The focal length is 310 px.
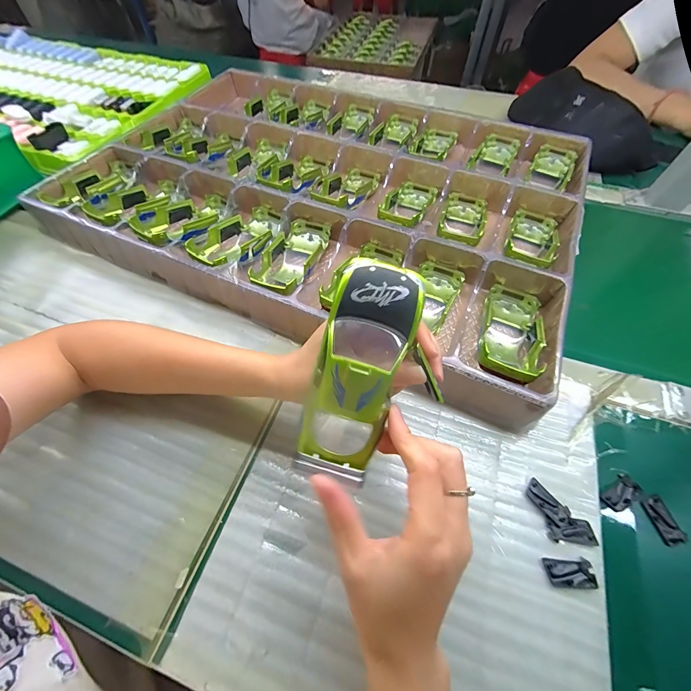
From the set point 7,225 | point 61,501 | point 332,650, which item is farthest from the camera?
point 7,225

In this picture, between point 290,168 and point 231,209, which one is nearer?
point 231,209

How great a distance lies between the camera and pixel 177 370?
0.805ft

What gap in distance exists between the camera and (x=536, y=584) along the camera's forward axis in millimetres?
226

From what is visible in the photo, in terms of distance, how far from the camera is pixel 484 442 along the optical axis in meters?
0.280

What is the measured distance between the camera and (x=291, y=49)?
157.9 centimetres

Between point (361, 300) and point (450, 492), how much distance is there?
0.115 m

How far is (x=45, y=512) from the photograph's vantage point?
24.6cm

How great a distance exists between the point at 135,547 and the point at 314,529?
137mm

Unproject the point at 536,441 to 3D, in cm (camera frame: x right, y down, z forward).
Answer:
(16.8, 8.5, 28.0)

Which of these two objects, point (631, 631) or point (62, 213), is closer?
point (631, 631)

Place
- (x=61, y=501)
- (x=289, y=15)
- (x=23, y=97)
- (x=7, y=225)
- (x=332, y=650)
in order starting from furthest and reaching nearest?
(x=289, y=15), (x=23, y=97), (x=7, y=225), (x=61, y=501), (x=332, y=650)

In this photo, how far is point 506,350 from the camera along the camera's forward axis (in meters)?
0.322

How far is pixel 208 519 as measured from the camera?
0.820 ft

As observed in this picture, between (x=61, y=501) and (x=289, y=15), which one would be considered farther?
(x=289, y=15)

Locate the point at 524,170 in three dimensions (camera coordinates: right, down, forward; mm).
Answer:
(275, -269, 490)

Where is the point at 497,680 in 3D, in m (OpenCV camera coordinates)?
(0.096, 0.213, 0.201)

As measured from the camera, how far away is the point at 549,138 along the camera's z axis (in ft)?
1.567

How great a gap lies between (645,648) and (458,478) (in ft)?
0.819

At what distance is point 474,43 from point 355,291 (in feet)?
7.308

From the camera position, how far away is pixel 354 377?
17.2cm

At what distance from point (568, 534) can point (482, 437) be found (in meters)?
0.088

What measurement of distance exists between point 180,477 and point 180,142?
1.660ft
